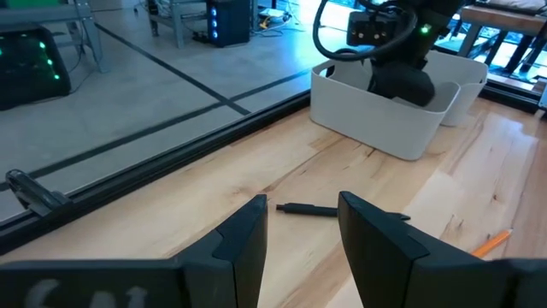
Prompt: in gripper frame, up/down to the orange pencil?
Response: 4.9 in down

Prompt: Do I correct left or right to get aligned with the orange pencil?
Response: right

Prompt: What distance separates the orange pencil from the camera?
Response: 11.2 in

